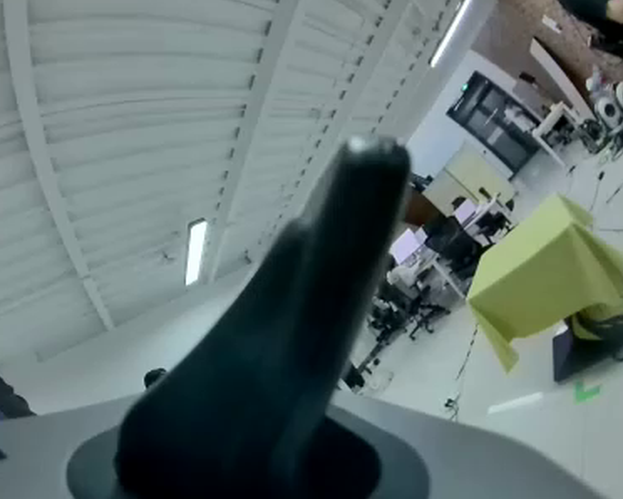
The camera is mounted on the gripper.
Depth reading at pixel 255,190? I need it in m.
3.33
Pixel 260,223 or pixel 87,223: which one is farther away from the camera?
pixel 260,223
What's the 3D distance pixel 255,190 to pixel 226,285? I need it in m.
1.80
Find the distance between pixel 226,285 and the camera. I need it in m.
4.15
Ranking pixel 161,166 and pixel 72,89 by distance from the camera, which comes out farther?
pixel 161,166
For this image, determine the depth of pixel 382,392. I need it in m.
2.90
